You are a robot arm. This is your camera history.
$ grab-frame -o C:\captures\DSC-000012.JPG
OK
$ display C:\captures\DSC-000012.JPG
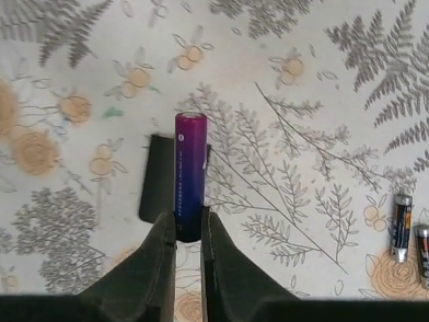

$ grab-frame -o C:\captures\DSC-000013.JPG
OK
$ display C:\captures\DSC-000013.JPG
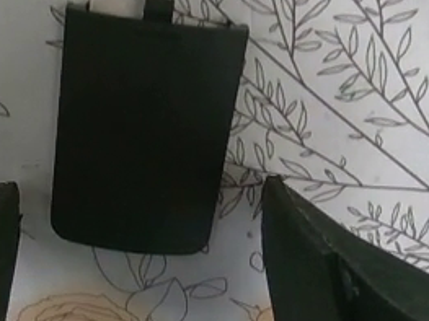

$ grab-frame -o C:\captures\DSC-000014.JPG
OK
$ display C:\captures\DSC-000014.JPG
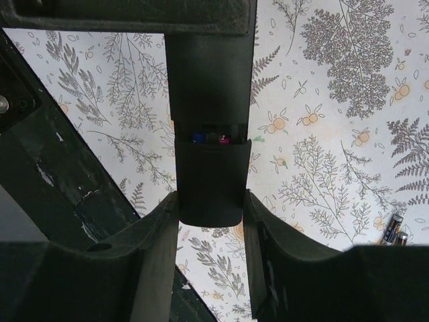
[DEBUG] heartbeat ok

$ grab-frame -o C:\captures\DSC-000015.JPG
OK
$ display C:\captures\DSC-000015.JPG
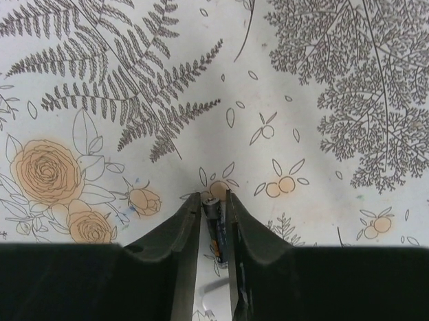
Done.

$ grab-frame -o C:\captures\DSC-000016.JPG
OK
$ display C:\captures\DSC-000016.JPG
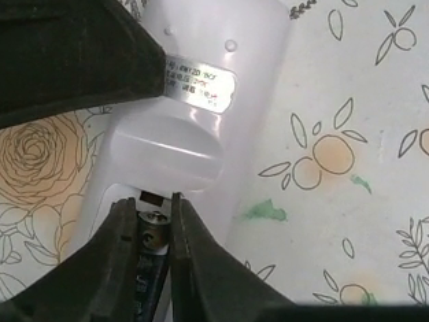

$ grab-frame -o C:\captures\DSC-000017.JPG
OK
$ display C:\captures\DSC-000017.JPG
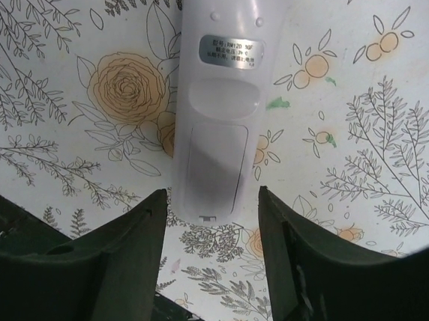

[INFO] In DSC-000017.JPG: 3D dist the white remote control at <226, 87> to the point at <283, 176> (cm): 7.9
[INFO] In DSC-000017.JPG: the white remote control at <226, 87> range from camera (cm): 13.3
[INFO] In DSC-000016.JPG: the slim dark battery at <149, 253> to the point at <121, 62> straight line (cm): 5.3
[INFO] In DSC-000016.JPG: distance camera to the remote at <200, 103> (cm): 15.2
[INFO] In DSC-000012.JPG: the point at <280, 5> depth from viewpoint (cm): 25.6
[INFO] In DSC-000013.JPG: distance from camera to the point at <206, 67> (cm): 13.6
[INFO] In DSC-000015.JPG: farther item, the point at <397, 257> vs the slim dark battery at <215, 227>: slim dark battery at <215, 227>
